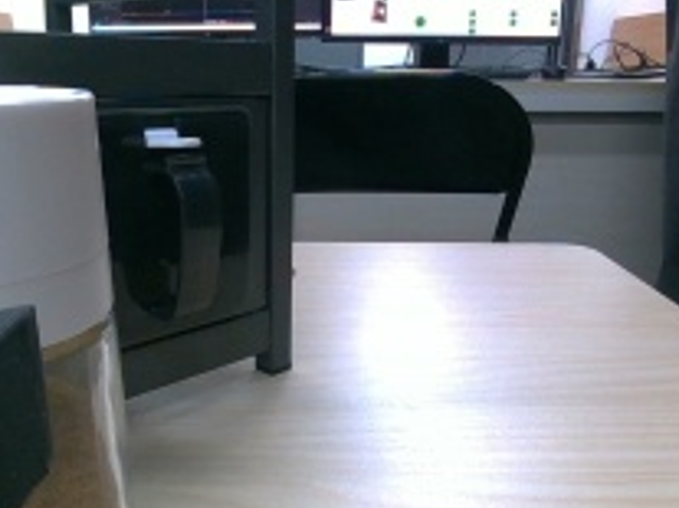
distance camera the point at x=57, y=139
12.2 cm

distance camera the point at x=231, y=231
23.2 cm

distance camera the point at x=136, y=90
20.3 cm

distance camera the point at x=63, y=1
33.3 cm

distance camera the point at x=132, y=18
183.6 cm

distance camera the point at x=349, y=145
100.7 cm

